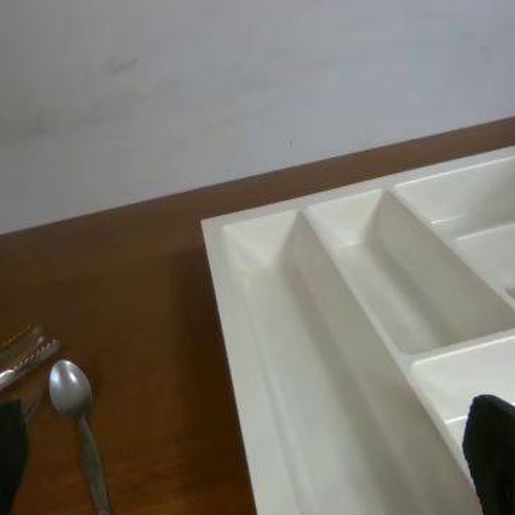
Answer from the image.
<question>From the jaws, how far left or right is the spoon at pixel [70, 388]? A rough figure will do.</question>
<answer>Left: 0.12 m</answer>
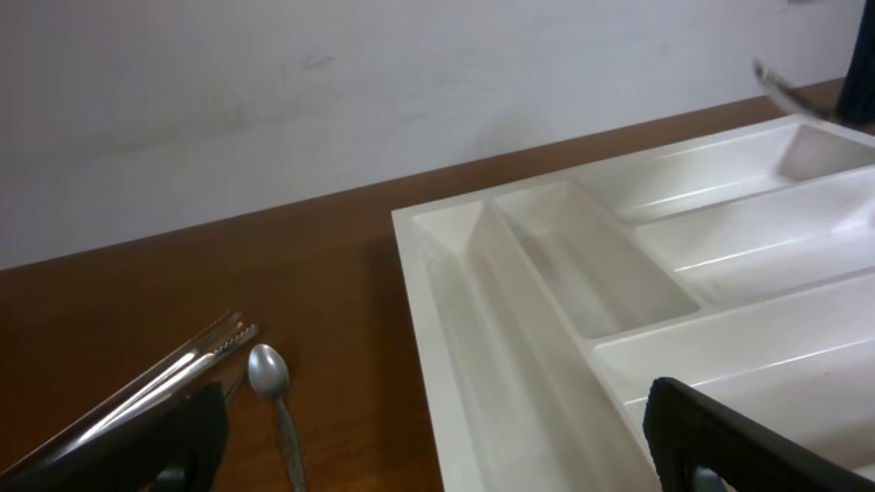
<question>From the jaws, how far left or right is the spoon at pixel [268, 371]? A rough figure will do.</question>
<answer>Left: 0.12 m</answer>
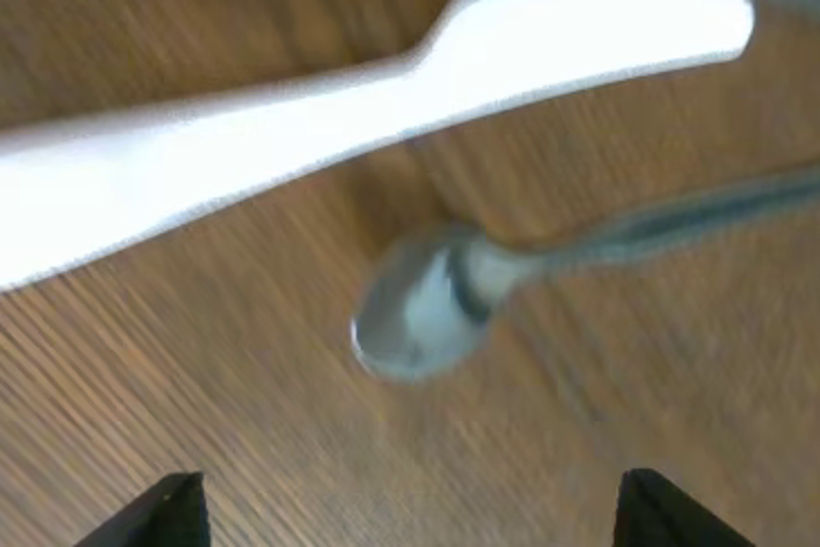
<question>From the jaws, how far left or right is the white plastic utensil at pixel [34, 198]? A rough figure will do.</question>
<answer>Left: 0.07 m</answer>
